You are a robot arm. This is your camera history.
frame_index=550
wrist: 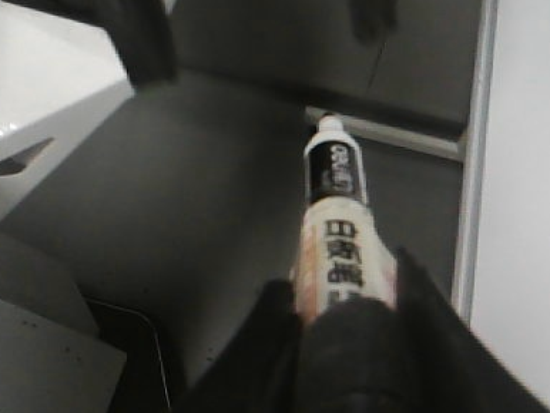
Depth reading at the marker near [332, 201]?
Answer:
5.8 inches
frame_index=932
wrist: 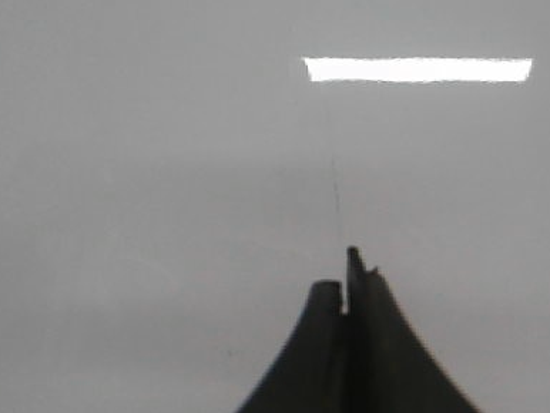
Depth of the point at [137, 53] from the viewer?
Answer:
12.4 inches
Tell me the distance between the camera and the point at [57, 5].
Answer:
12.6 inches
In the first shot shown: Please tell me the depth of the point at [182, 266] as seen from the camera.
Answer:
46.4 inches
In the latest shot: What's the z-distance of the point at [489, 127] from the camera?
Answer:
11.7 inches
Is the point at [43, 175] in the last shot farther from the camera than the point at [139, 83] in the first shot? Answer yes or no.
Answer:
Yes
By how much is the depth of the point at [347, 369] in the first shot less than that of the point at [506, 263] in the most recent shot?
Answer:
8.6 inches
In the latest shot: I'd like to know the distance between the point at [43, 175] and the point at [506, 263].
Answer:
8.2 inches
